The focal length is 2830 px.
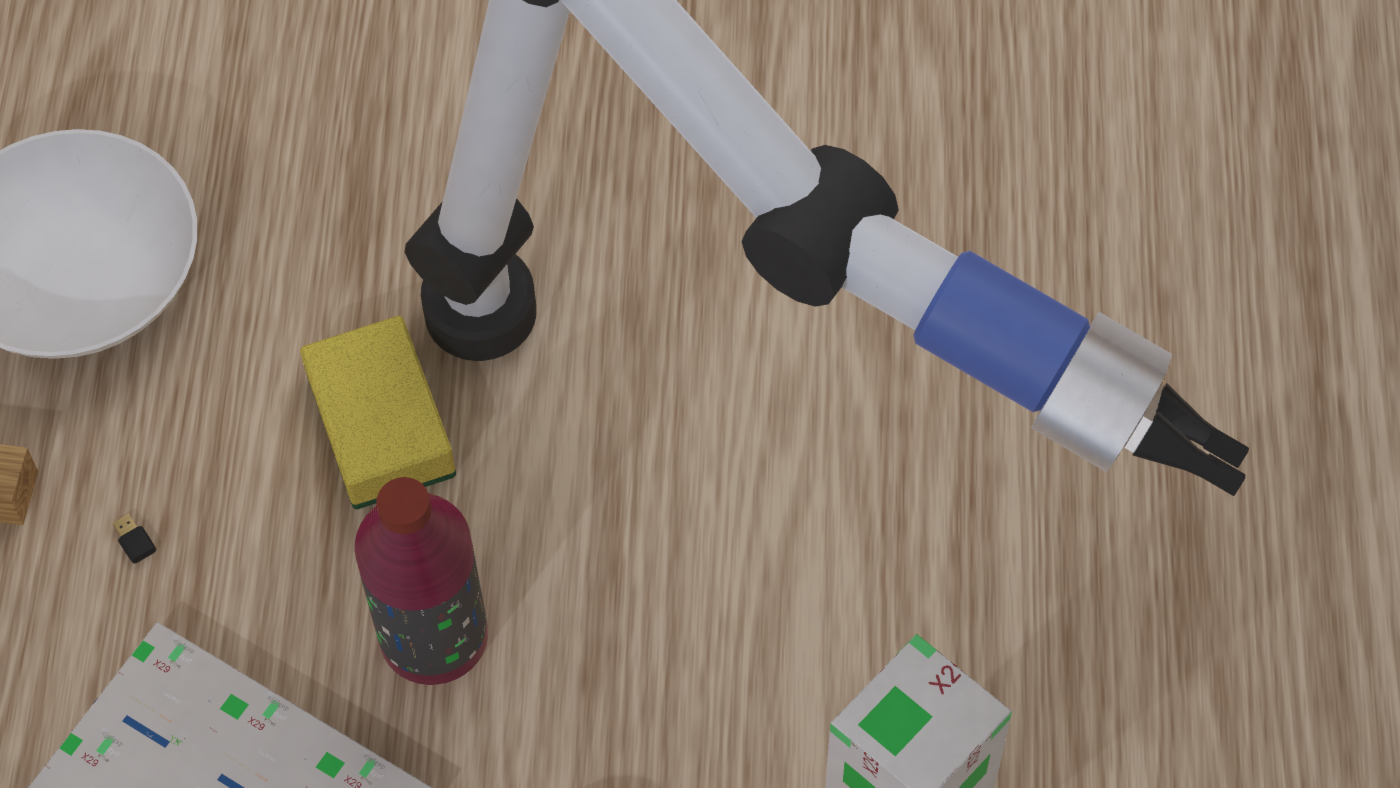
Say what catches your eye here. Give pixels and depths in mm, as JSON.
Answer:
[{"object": "bowl", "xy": [88, 241], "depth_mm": 1906}, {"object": "plug", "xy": [134, 539], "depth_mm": 1795}]

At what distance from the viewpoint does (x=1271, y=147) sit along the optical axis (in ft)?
6.354

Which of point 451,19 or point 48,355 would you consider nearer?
point 48,355

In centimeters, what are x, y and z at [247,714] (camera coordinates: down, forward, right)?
(19.5, 172.2, -27.5)

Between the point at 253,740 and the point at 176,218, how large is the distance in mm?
377

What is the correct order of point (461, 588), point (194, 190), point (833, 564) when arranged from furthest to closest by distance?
point (194, 190)
point (833, 564)
point (461, 588)

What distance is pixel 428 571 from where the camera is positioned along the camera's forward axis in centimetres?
163.2

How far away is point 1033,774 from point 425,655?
37.6 cm

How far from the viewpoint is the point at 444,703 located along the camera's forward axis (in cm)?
174.7

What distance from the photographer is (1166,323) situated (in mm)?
1871

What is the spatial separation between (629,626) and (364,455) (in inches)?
7.86

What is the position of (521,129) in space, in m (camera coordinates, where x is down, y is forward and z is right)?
(-0.150, 1.607, -0.101)

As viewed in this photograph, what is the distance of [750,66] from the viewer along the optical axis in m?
1.974

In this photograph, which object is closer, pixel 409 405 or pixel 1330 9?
pixel 409 405

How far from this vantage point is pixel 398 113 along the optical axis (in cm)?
195.8

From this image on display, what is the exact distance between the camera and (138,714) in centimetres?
172.3

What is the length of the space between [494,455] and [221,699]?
239 mm

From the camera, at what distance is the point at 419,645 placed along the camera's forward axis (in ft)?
5.576
